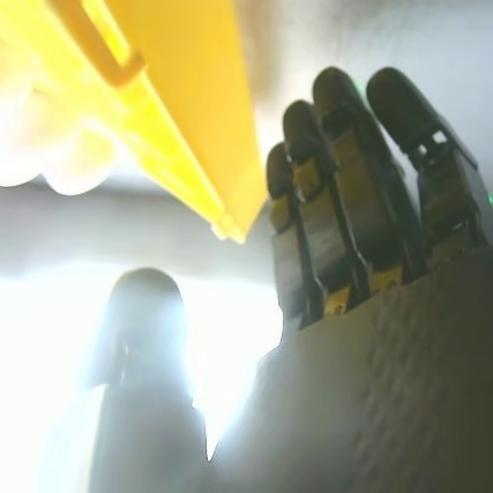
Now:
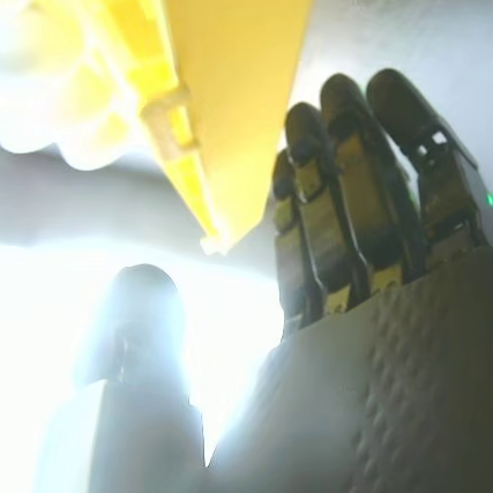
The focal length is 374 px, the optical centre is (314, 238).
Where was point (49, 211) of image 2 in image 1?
[39, 240]
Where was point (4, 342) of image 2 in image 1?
[6, 372]
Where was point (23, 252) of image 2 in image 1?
[18, 282]
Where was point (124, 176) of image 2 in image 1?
[109, 197]
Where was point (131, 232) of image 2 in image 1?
[120, 252]
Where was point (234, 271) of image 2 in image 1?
[226, 282]
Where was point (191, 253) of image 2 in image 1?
[181, 268]
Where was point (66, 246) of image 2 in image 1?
[58, 272]
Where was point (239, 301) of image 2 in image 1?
[233, 312]
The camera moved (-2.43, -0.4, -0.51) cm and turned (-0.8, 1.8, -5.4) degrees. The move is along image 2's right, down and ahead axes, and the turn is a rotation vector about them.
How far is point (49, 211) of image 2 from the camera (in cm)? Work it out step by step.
Same point in image 1: (39, 240)
Lens distortion: small
With the camera's turn undone = (39, 240) rotated by (0.8, -1.8, 5.4) degrees = (22, 208)
Parallax in x = 22 - 49 = -27 px
Pixels from centre = 22 - 314 = -292 px
Depth = (focal length · move right - pixels from centre · move ahead) / parallax = (374 · (-2.43) - (-292) · (-0.51)) / (-27) = (-908.82 - 148.92) / (-27) = -1057.74 / (-27) = 39.2 cm
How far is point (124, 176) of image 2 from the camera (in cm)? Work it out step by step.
Same point in image 1: (109, 197)
Lens distortion: small
With the camera's turn undone = (109, 197) rotated by (0.8, -1.8, 5.4) degrees = (98, 171)
Parallax in x = 98 - 124 = -26 px
Pixels from centre = 98 - 314 = -216 px
Depth = (focal length · move right - pixels from centre · move ahead) / parallax = (374 · (-2.43) - (-216) · (-0.51)) / (-26) = (-908.82 - 110.16) / (-26) = -1018.98 / (-26) = 39.2 cm
